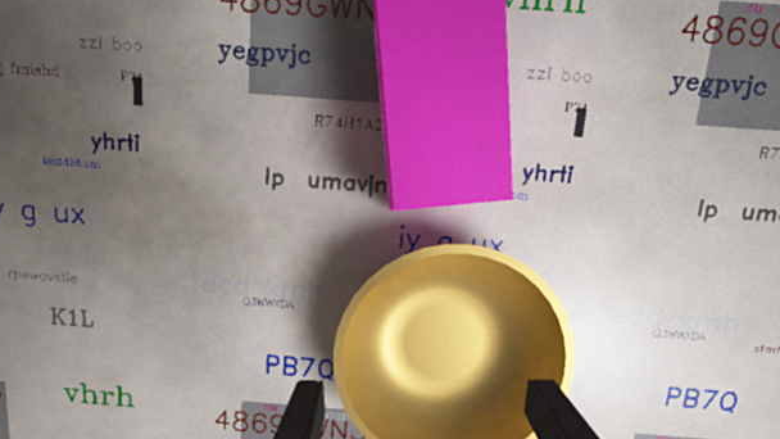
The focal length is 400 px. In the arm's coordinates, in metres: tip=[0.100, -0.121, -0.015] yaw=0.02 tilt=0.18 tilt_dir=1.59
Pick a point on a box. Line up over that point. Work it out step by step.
Box: at (444, 93)
Where the gripper would land: (407, 321)
Gap right in the image: about 0.009 m
Gap up in the image: about 0.077 m
Image right, in the arm's axes = (cos(yaw), sin(yaw)) = (cos(0.02), sin(0.02)) = (1.000, 0.020)
Image up, in the arm's axes = (-sin(yaw), cos(yaw)) = (-0.020, 1.000)
Move = gap right * image right + gap up * image up = 0.009 * (1.000, 0.020) + 0.077 * (-0.020, 1.000) = (0.007, 0.077) m
Target = tip + move = (0.100, -0.121) + (0.007, 0.077) = (0.107, -0.044) m
Distance to move = sqrt(0.007^2 + 0.077^2) = 0.077 m
Lined up already (within 0.02 m)? 0.077 >= 0.02, so no
